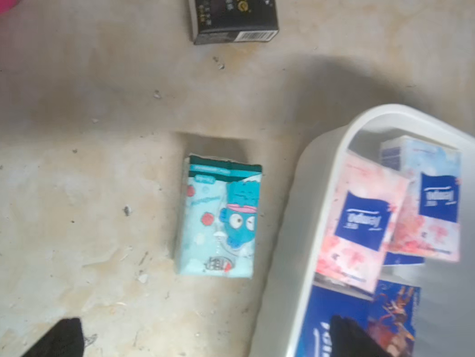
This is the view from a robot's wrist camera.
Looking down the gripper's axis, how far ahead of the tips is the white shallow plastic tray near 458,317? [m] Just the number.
0.094
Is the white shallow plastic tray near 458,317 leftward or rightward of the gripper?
right
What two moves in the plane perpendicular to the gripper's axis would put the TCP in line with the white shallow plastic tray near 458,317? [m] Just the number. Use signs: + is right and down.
(0.189, 0.116)
